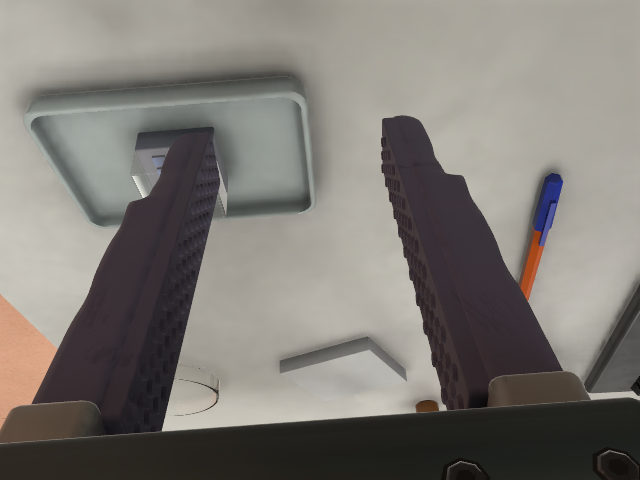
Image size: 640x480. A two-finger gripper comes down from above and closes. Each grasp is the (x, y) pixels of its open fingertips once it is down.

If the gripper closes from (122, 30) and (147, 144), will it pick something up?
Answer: No

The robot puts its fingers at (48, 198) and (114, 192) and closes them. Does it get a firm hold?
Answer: Yes

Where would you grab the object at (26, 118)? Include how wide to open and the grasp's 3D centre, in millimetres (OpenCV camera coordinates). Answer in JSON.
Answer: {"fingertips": [[155, 72], [207, 223]], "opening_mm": 90, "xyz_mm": [-58, -35, 244]}

